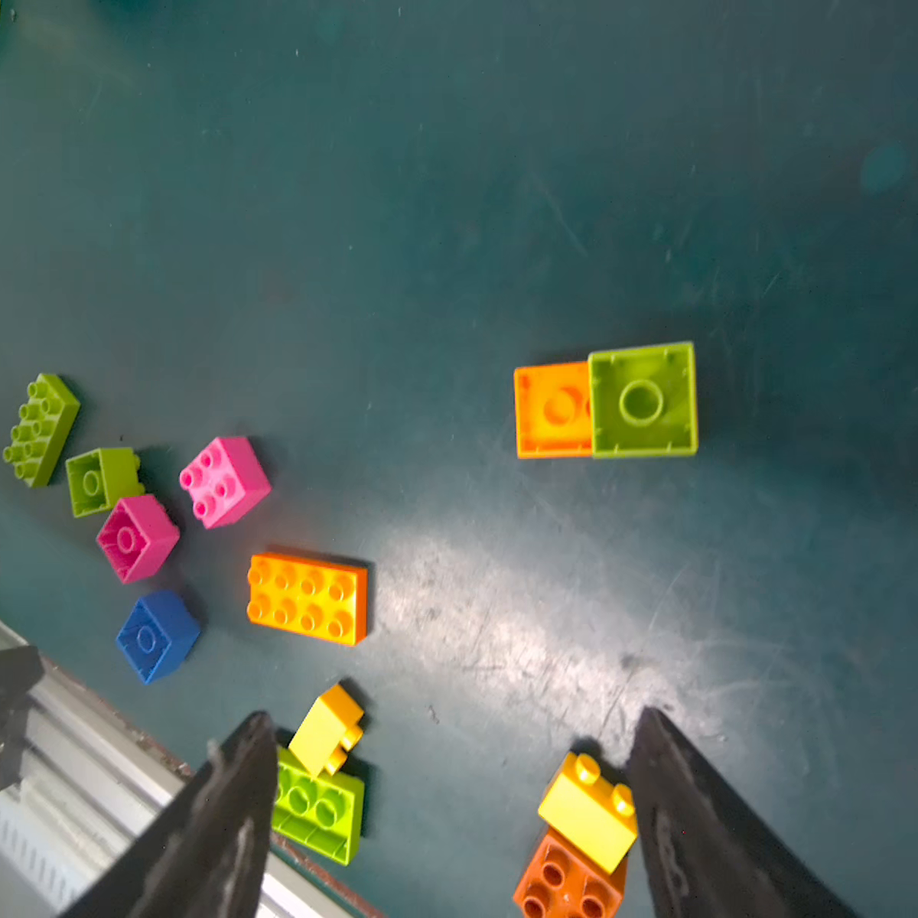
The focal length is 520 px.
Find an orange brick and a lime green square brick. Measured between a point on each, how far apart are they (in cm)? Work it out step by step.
Orange brick: at (309, 597), depth ≈ 24.8 cm
Lime green square brick: at (105, 470), depth ≈ 29.0 cm
Difference in the image plane ≈ 13.8 cm
Depth difference = 29.0 - 24.8 = 4.2 cm
Distance = sqrt(difference in the image plane^2 + depth difference^2) = sqrt(13.8^2 + 4.2^2) = 14.4 cm
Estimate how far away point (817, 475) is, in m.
0.17
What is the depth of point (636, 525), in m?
0.20
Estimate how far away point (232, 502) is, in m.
0.26
